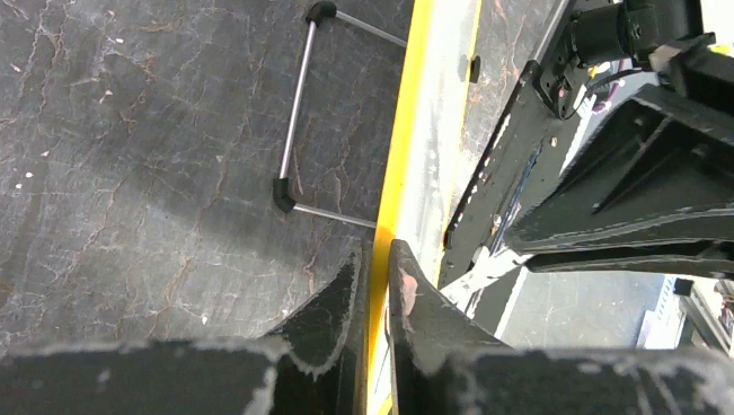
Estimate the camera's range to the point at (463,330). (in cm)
That's 8.2 cm.
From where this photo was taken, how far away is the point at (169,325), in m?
0.313 m.
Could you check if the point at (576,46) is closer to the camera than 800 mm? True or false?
True
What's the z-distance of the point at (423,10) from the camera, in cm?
Roughly 15.4 cm from the viewpoint.
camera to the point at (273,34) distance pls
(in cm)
About 34.1 cm from the camera.
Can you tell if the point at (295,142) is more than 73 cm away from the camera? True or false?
False
